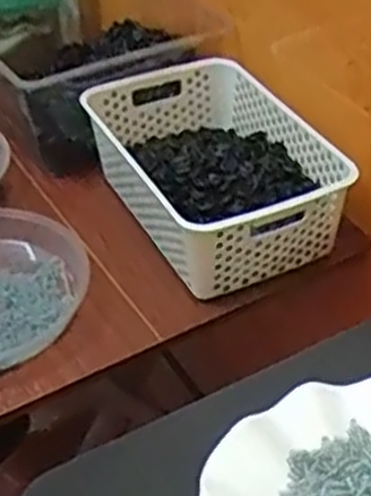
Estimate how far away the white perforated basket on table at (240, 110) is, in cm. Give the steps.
Opposite edges: (153, 72), (300, 268)
Physical size ≈ 28.1 cm
Size in the image = sqrt((300 - 153)^2 + (268 - 72)^2) = 245 px
Focal length ≈ 830 px
Depth = focal length * physical size / size in the image = 830 * 28.1 / 245 = 95.2 cm
